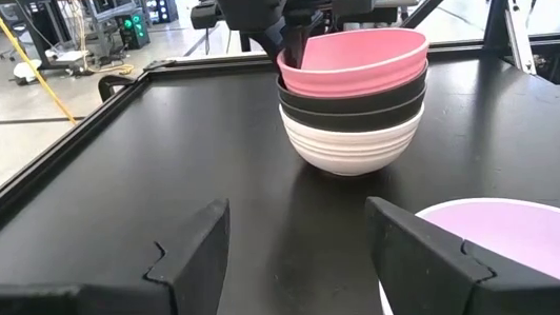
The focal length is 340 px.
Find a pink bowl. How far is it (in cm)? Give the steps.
Position in the image: (355, 73)
Edge pixels: (281, 70), (425, 56)
Size in pixels = √((425 − 281)² + (70 − 56)²) = 145 px
Real size ≈ 12.5 cm
Distance from the camera = focal length × real size / size in pixels = 340 × 12.5 / 145 = 29.3 cm
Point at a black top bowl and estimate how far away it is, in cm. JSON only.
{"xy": [364, 121], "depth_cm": 29.6}
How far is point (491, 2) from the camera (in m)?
0.647
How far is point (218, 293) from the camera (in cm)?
9.1
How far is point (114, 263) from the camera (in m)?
0.311
